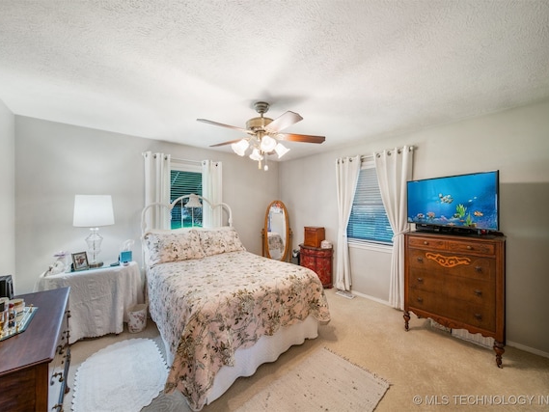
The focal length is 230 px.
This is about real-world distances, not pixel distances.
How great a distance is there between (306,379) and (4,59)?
10.7 feet

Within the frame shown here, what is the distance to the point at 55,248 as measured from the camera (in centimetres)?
279

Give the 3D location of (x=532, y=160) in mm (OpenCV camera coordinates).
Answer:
(2566, -451, 2167)

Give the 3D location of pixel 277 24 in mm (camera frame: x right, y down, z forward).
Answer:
(19, -1013, 1259)

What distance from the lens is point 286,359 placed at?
2.18 metres

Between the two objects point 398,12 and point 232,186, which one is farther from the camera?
point 232,186

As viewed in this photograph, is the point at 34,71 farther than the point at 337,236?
No

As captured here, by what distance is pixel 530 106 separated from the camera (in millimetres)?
2180

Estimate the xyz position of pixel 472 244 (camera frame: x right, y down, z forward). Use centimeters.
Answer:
(189, 37, 209)

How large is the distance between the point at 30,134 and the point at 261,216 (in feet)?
11.3

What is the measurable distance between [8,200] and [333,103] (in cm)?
344

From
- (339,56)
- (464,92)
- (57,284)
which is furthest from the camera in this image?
(57,284)

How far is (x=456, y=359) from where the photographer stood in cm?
208

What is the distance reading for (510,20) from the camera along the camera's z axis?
1202mm

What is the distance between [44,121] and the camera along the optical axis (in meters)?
2.72

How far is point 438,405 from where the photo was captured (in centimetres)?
161

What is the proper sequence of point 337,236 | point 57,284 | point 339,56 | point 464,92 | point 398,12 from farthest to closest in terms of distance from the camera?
point 337,236, point 57,284, point 464,92, point 339,56, point 398,12

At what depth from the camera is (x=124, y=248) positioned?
9.86ft

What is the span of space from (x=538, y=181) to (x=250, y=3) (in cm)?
299

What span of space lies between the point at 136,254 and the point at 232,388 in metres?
2.32

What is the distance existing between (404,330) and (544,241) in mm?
1625

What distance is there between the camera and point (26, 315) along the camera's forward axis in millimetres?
1308

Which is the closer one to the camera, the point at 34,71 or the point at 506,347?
the point at 34,71
